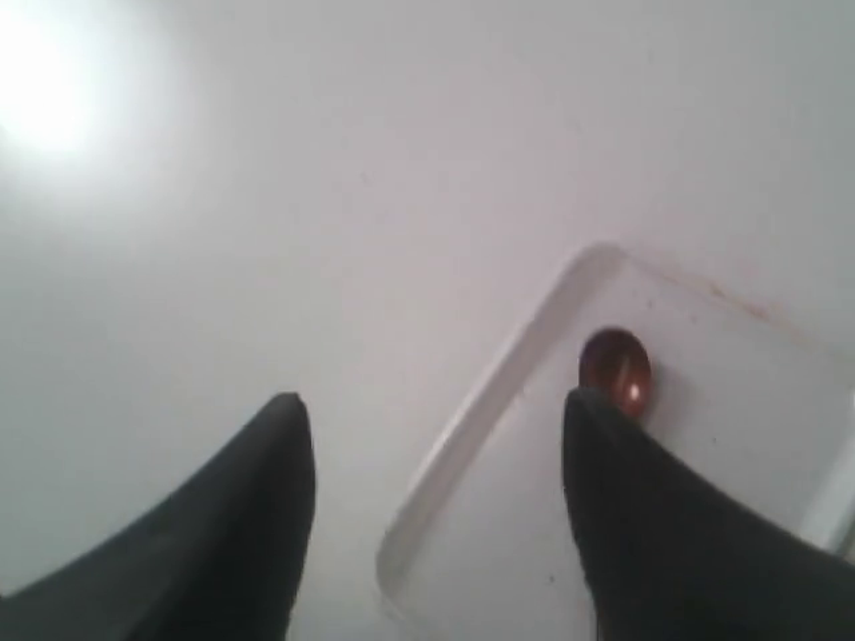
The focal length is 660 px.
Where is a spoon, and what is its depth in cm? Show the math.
Position in the image: (616, 367)
Endpoints: (585, 346), (651, 388)
Span in the image = sqrt((651 - 585)**2 + (388 - 346)**2) = 78 px
True span ~ 4.4 cm
Distance from the camera = focal length * true span / span in the image = 660 * 4.4 / 78 = 37.2 cm
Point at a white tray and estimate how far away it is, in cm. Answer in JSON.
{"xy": [752, 406], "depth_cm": 37.9}
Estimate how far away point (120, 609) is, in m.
0.06
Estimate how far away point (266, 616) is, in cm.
9.9
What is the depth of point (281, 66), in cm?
58.8
